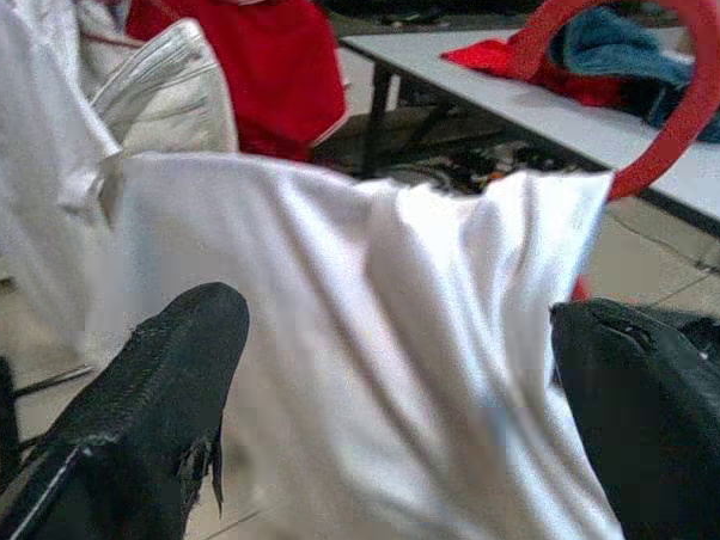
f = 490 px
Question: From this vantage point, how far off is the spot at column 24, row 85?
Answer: It's about 0.570m away.

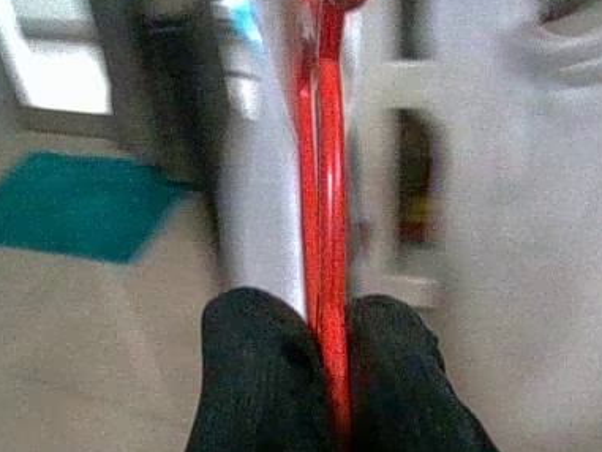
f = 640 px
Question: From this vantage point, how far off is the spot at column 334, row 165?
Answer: It's about 0.094m away.

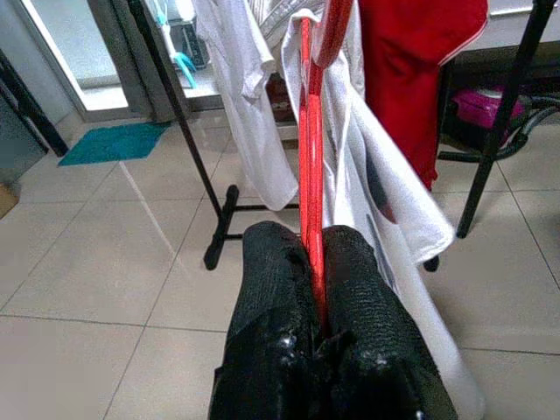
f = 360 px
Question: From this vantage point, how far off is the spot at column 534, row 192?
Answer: It's about 1.051m away.

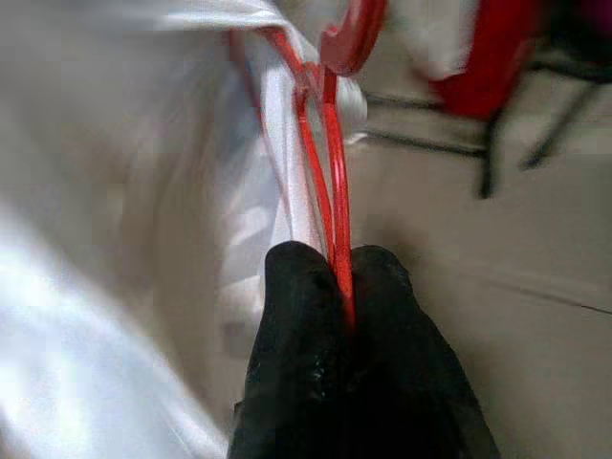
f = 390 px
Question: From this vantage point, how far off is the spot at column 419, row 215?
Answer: It's about 0.897m away.

